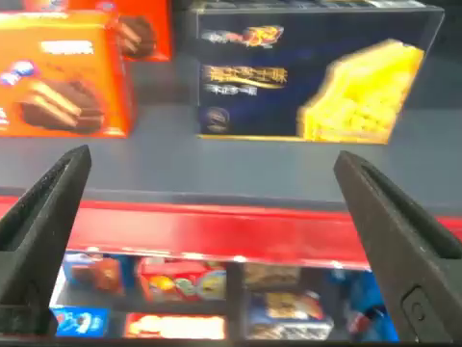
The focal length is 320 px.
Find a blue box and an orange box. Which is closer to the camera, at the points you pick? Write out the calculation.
Blue box: pixel (318, 71), depth ≈ 23.1 cm
Orange box: pixel (24, 78), depth ≈ 26.0 cm
Comparison: 23.1 < 26.0
Closer to the camera: blue box
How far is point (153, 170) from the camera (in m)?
0.254
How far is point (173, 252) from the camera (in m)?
0.243
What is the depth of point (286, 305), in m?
0.436
